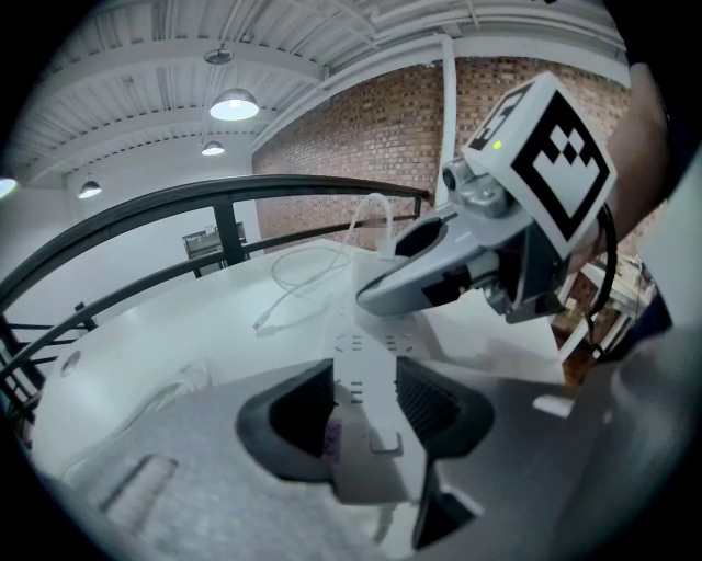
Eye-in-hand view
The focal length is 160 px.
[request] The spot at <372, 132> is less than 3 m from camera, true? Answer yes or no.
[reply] Yes.
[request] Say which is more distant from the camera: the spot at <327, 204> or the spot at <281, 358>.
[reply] The spot at <327, 204>.
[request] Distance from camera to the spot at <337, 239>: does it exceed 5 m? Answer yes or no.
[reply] No.
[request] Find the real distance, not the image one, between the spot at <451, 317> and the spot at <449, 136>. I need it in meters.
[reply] 1.55 m.
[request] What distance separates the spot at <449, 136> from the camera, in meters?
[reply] 0.97 m.
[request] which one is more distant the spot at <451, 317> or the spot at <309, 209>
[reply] The spot at <309, 209>.
